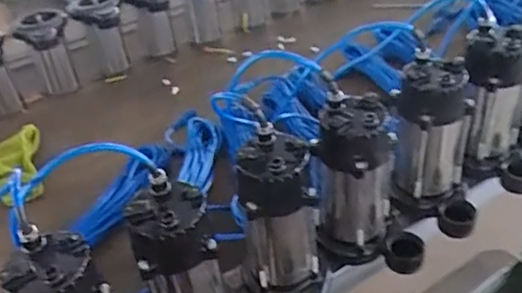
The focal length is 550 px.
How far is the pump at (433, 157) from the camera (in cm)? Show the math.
Edges: (457, 57), (457, 238)
Real size: about 26.9 cm
Size in the image = 238 - 57 = 181 px
Distance from the camera = focal length * real size / size in the image = 550 * 26.9 / 181 = 81.7 cm
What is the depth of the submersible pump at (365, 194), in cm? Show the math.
Edges: (377, 94), (388, 267)
Real size: about 23.9 cm
Size in the image = sqrt((388 - 377)^2 + (267 - 94)^2) = 173 px
Distance from the camera = focal length * real size / size in the image = 550 * 23.9 / 173 = 76.0 cm
